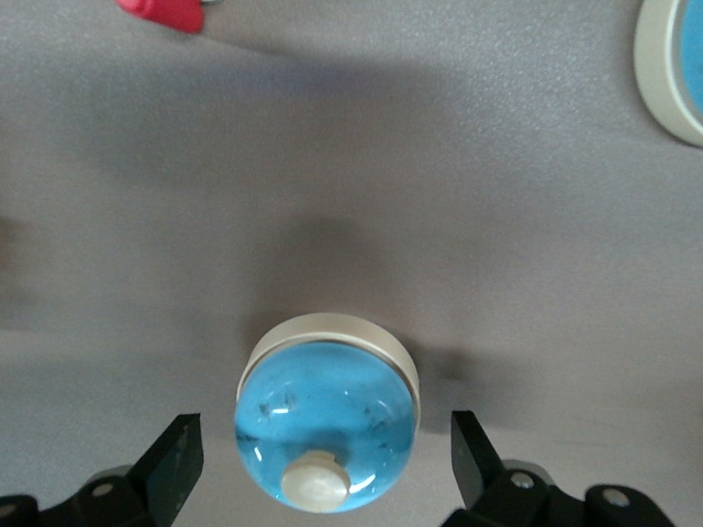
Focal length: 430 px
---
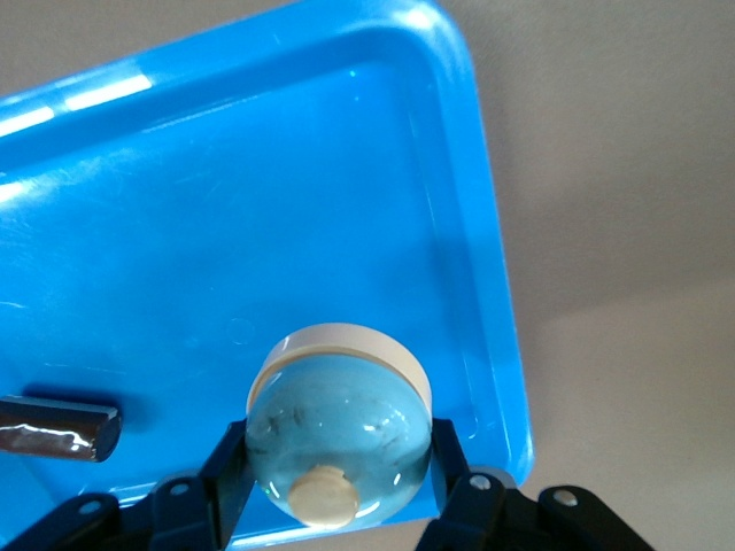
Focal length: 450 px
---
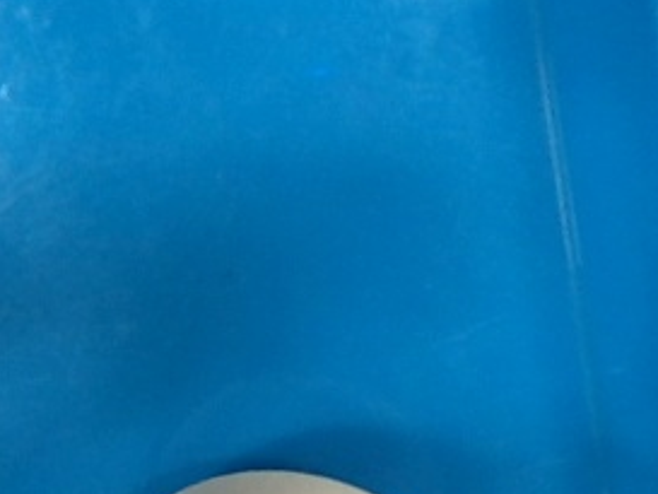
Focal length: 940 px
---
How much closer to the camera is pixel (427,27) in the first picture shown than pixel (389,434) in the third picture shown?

0.048 m.

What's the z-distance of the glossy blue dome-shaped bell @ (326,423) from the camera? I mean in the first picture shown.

0.120 m.

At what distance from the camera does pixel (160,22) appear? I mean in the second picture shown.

0.181 m.

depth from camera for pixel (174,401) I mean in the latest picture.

0.160 m.

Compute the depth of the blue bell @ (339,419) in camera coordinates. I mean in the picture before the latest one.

0.122 m.

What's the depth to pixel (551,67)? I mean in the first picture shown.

0.113 m.

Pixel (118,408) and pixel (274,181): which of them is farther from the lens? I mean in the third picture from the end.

Pixel (118,408).

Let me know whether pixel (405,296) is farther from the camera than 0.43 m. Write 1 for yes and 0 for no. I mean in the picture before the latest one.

0

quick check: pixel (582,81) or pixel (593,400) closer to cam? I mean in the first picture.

Pixel (582,81).

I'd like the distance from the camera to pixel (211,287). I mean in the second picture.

0.227 m.

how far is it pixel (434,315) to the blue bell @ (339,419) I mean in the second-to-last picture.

0.118 m.

